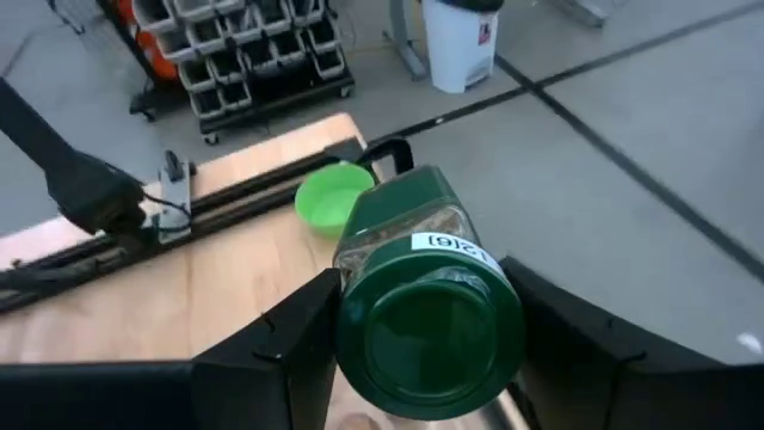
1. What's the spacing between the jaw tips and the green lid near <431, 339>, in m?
About 0.026 meters straight-line.
